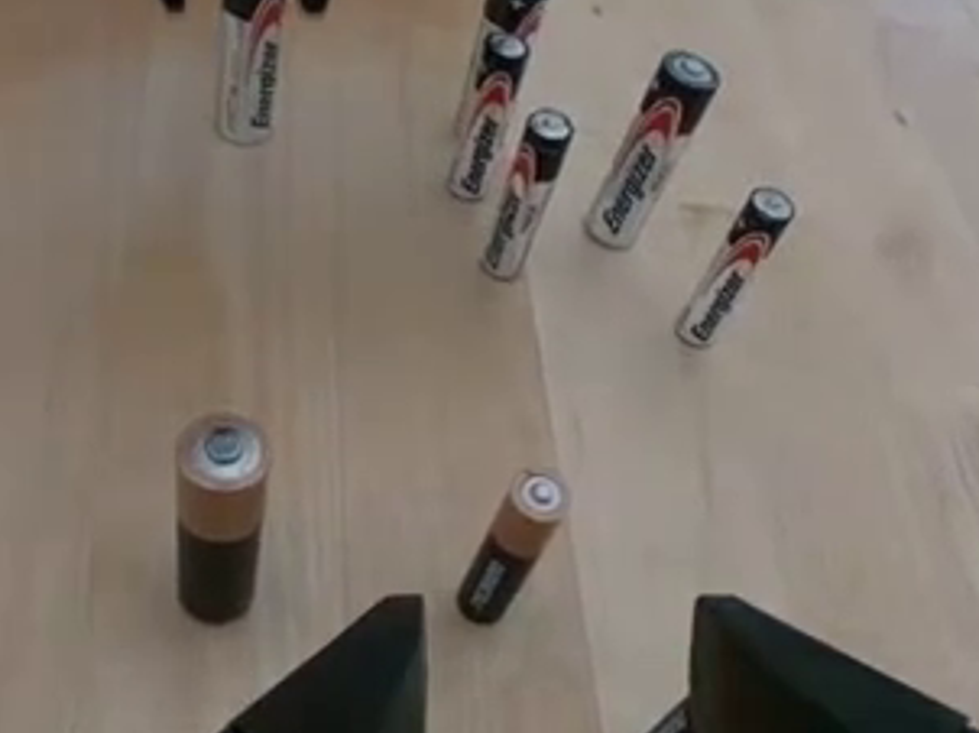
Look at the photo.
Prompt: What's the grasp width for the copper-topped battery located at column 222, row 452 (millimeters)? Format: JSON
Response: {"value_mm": 12}

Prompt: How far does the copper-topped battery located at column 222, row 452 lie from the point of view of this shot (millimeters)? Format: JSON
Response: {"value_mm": 153}

